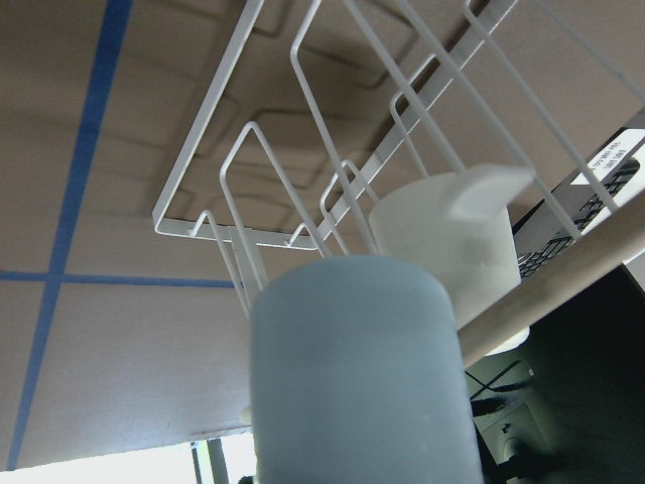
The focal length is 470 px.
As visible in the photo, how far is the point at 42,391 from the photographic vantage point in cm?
44.4

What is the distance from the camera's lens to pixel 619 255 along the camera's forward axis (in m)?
0.117

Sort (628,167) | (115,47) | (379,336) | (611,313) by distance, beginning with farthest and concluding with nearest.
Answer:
(628,167) > (611,313) > (115,47) > (379,336)

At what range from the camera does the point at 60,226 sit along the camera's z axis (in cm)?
29.1

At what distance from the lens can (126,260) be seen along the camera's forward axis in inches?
13.23

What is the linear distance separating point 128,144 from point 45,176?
5.0 cm

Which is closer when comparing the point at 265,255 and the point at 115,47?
the point at 115,47

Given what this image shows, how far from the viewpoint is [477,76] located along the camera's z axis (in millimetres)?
306

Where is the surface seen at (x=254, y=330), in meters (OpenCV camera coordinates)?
(-0.021, 0.027, 0.139)

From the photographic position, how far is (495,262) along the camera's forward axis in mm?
217

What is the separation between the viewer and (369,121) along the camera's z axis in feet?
0.994

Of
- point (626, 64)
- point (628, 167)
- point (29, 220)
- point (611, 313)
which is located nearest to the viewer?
point (29, 220)

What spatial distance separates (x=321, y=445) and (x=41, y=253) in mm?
271

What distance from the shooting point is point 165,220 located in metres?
0.313

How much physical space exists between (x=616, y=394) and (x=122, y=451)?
614mm

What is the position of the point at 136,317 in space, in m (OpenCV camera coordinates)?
(-0.159, 0.065, 0.396)

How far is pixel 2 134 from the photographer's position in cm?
23.3

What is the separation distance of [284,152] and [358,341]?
8.08 inches

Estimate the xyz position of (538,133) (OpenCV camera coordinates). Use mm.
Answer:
(173, -86, 375)

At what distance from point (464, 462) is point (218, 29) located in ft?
0.694

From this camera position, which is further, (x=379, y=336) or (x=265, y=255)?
(x=265, y=255)

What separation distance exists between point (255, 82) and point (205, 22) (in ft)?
0.137

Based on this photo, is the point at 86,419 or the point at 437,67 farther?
the point at 86,419
